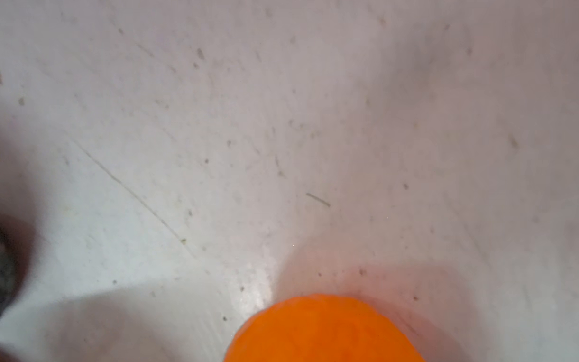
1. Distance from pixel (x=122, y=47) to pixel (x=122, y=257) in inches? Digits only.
2.4
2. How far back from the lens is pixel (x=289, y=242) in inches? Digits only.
3.7
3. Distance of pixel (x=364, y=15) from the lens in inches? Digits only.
3.2
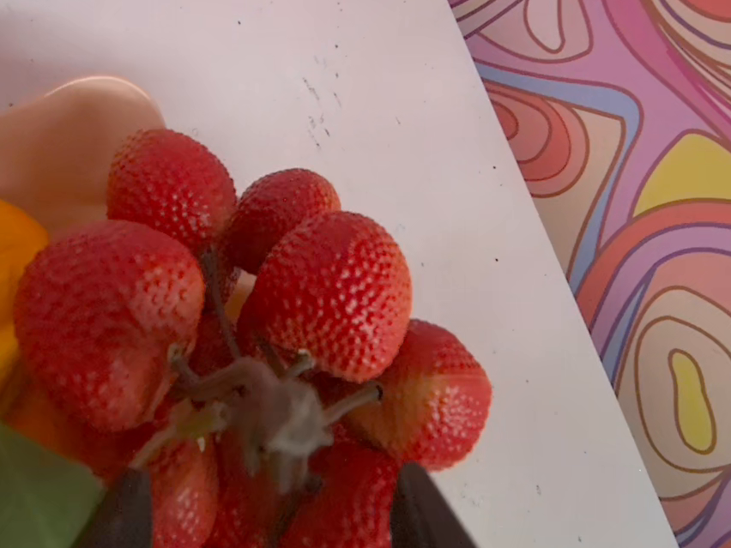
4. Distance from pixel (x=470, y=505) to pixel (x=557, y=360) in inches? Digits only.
7.9
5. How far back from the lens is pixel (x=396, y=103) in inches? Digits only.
18.8
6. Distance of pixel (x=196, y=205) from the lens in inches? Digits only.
5.8
